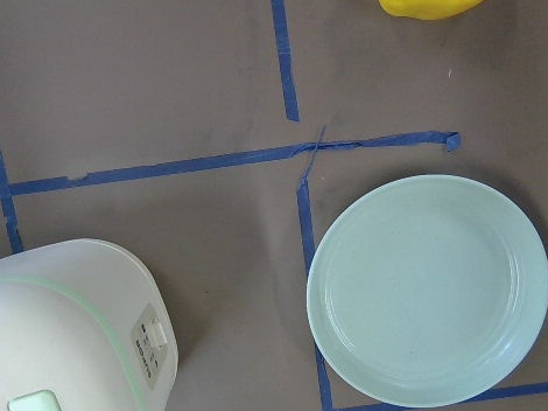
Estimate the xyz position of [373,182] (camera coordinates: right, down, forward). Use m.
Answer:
(0.083, -0.019, 0.445)

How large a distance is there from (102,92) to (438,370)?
0.365 m

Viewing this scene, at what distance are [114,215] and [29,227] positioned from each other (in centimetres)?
7.2

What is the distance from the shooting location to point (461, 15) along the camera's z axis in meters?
0.423

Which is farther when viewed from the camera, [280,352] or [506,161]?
[280,352]

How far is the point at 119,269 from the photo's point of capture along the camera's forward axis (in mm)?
390

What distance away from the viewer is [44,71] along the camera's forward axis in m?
0.435

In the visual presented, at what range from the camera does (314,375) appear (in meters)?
0.473

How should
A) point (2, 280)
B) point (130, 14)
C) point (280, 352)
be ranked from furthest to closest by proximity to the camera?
point (280, 352)
point (130, 14)
point (2, 280)

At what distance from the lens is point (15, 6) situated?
16.83 inches

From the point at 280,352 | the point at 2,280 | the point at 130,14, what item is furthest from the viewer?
the point at 280,352

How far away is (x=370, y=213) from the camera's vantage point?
43.4 centimetres

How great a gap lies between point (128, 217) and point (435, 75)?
0.275m

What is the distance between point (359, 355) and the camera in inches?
17.98

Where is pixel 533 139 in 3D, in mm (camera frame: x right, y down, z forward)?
(212, -54, 437)

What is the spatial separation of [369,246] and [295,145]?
103mm

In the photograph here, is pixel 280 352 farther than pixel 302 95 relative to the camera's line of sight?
Yes

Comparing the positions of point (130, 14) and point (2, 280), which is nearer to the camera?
point (2, 280)

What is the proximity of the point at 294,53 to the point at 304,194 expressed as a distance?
0.112 meters

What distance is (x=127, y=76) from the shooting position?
0.435 metres

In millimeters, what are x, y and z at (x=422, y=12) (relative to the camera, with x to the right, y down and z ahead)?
(108, -140, 394)

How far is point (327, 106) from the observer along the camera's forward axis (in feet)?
1.431

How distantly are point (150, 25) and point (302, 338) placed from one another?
0.938 feet
